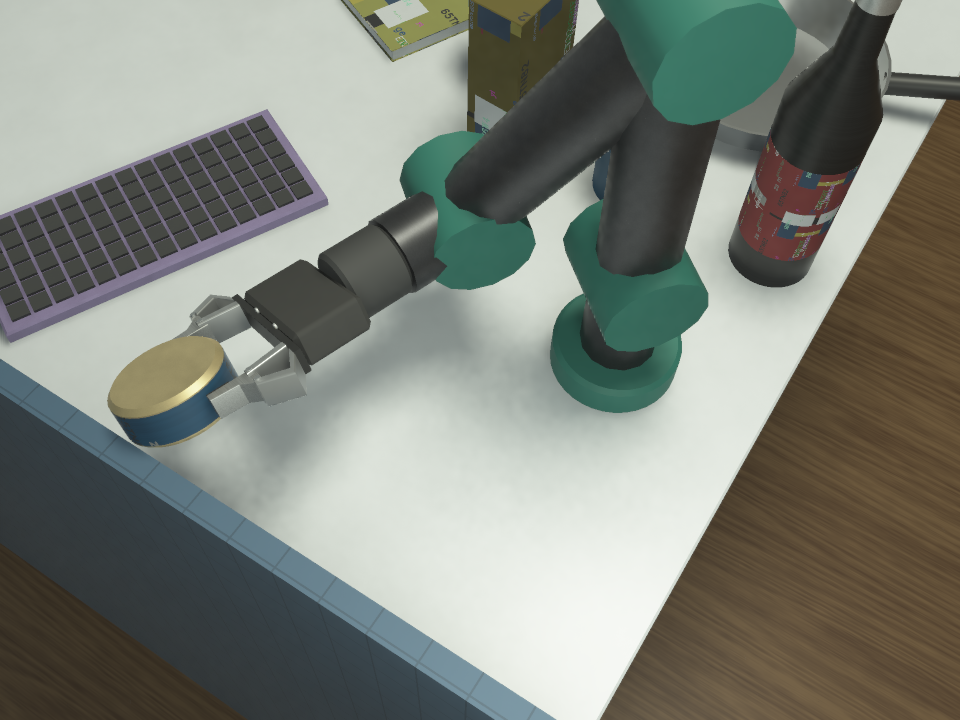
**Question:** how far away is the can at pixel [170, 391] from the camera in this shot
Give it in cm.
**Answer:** about 68.5 cm

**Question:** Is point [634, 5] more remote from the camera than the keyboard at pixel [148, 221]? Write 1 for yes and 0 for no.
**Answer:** 0

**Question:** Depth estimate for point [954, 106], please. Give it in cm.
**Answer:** about 228.1 cm

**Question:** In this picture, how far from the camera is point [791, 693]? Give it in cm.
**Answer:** about 161.2 cm

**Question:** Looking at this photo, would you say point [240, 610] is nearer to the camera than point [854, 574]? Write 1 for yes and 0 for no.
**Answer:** 1

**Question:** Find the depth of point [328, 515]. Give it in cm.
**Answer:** about 81.0 cm

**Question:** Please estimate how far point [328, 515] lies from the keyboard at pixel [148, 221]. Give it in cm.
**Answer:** about 32.9 cm

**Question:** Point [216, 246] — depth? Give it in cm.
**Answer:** about 93.0 cm

